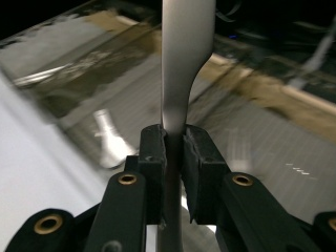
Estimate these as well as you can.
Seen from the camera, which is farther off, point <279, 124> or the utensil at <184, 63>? Point <279, 124>.
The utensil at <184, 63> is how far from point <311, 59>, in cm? 171.8cm.
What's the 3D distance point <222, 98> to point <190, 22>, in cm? 28.3cm.
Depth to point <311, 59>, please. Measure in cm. 150.4cm.
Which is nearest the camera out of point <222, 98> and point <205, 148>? Point <205, 148>.
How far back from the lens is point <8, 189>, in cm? 27.9cm.
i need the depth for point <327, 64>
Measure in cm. 148.9cm.
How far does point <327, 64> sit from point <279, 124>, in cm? 146.1cm.
